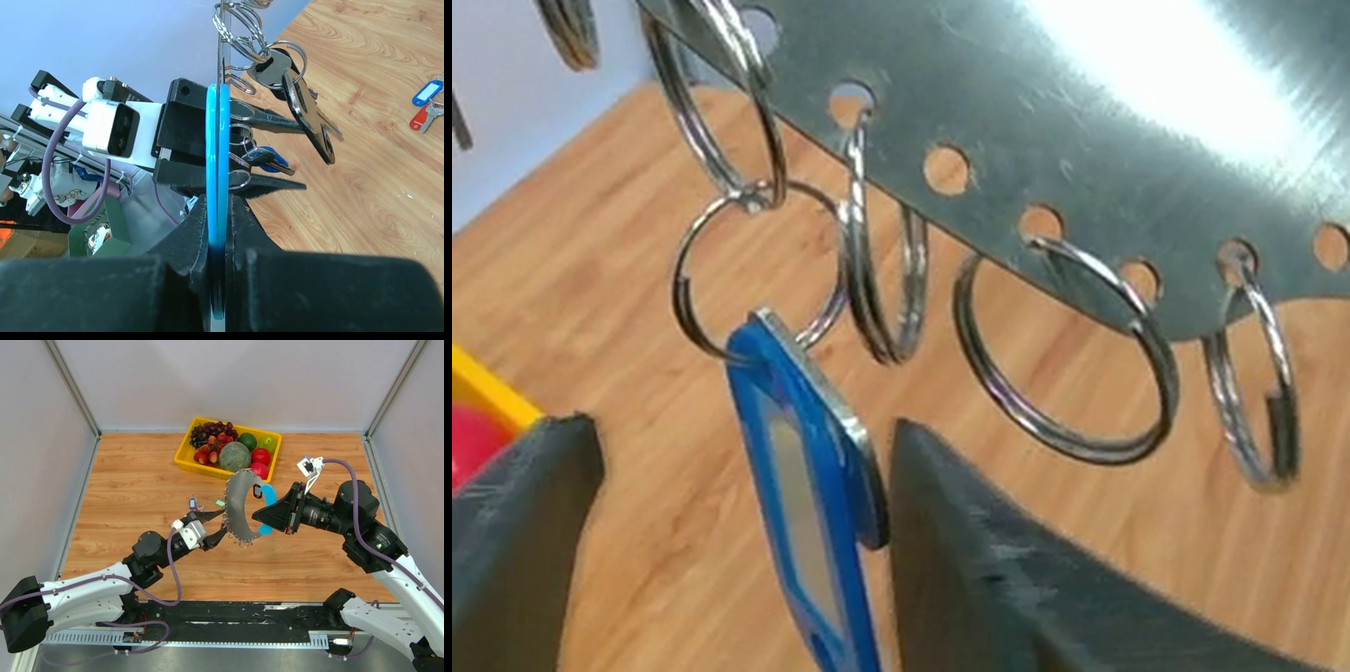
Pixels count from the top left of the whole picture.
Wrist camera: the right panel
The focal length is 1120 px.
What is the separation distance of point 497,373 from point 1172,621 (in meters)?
0.59

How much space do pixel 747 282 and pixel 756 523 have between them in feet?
0.64

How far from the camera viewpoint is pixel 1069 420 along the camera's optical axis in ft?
1.73

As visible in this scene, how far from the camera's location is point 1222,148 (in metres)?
0.10

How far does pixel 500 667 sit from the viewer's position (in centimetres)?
9.2

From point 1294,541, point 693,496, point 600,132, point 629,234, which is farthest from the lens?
point 600,132

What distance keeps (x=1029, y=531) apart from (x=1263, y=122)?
4.4 centimetres

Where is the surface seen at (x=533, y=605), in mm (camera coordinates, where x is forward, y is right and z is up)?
(108, -37, -27)

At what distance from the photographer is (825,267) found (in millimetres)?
658

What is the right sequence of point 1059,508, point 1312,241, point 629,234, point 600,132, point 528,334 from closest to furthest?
point 1312,241 → point 1059,508 → point 528,334 → point 629,234 → point 600,132

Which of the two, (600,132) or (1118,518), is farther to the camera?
(600,132)

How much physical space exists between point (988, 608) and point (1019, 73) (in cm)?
4.6

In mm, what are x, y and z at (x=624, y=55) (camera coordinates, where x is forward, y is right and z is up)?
(919, -235, 238)

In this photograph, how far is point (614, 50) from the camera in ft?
2.99

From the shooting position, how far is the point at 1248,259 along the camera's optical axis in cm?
10.6

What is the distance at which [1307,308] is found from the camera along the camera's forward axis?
56.4cm

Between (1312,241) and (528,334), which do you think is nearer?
(1312,241)

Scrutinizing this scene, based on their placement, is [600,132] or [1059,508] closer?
[1059,508]

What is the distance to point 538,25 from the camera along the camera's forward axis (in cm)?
83.1

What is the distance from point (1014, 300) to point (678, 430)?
188 millimetres

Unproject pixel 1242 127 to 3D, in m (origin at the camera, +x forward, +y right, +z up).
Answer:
(0.105, 0.030, 0.019)

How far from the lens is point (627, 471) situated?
545mm

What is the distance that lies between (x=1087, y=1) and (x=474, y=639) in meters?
0.07
